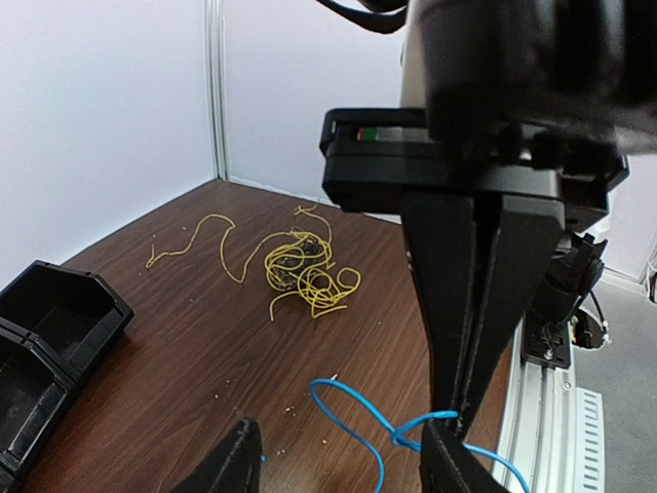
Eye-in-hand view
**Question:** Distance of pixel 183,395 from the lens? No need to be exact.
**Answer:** 31 centimetres

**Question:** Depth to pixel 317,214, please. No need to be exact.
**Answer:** 66 centimetres

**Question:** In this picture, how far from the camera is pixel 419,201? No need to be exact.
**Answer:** 9 centimetres

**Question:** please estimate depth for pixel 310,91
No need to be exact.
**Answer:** 65 centimetres

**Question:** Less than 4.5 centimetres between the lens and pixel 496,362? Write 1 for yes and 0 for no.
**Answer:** 0

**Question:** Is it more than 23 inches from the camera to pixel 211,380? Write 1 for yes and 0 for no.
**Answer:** 0

